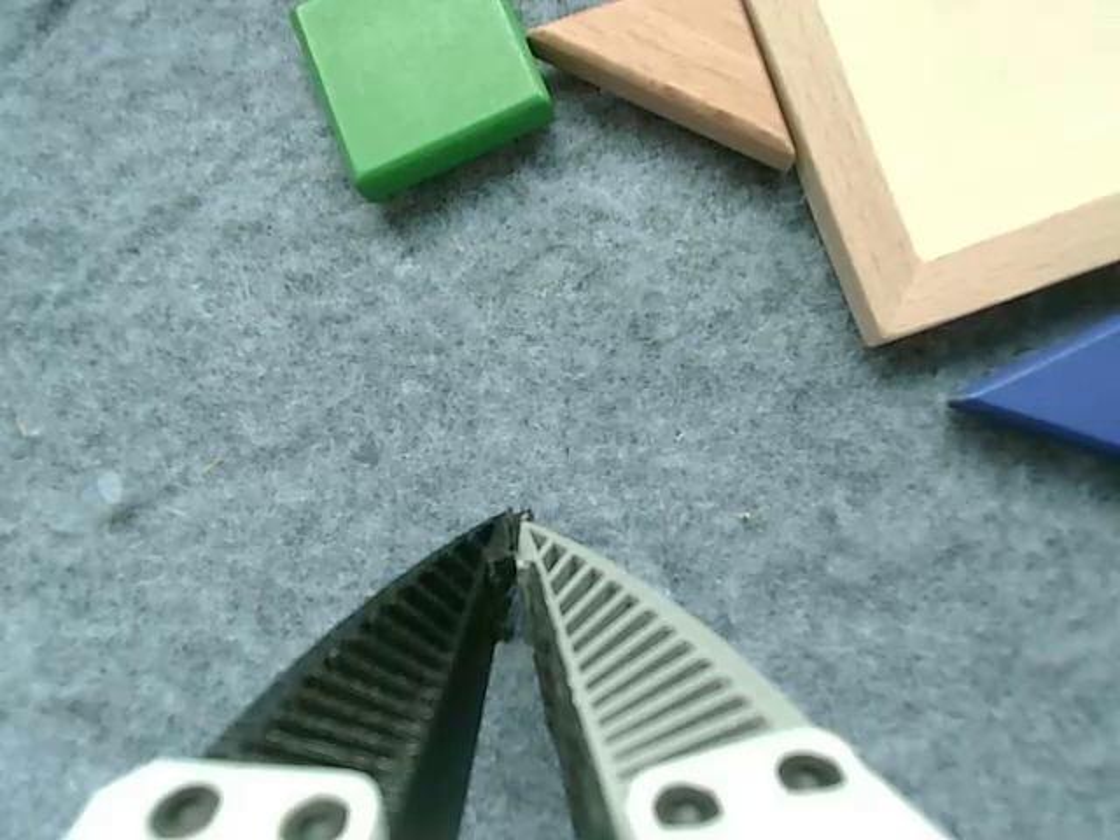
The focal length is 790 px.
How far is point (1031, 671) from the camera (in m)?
0.124
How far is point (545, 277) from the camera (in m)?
0.136
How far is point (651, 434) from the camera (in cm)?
13.3
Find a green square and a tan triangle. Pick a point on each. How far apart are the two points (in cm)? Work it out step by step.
Green square: at (429, 83), depth ~ 13.0 cm
Tan triangle: at (683, 60), depth ~ 12.6 cm
Gap in the image plane ~ 4.1 cm
Depth gap = 13.0 - 12.6 = 0.4 cm
Total distance = sqrt(gap in the image plane**2 + depth gap**2) = sqrt(4.1**2 + 0.4**2) = 4.1 cm
